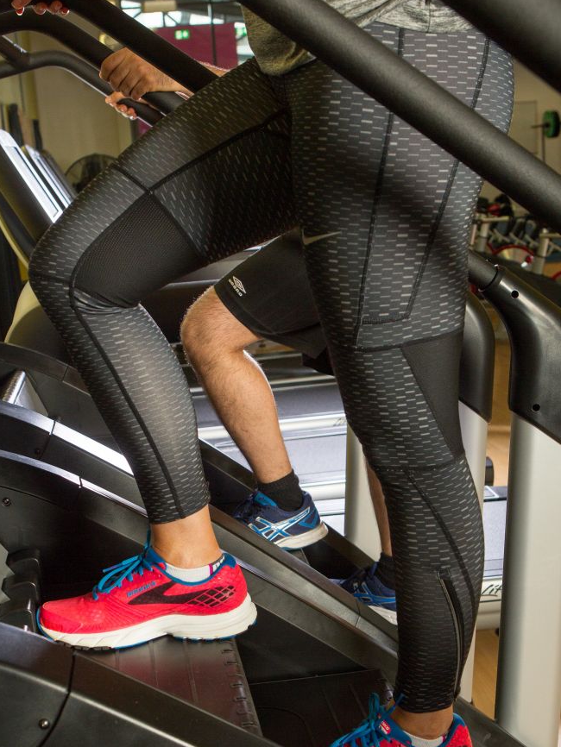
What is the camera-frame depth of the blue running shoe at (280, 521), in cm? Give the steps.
Edge pixels: (237, 518), (324, 522)
True span across the view ≈ 17.5 cm
Apparent span = sqrt((324 - 237)^2 + (522 - 518)^2) = 87 px
Focal length ≈ 900 px
Depth = focal length * true span / apparent span = 900 * 17.5 / 87 = 181.0 cm
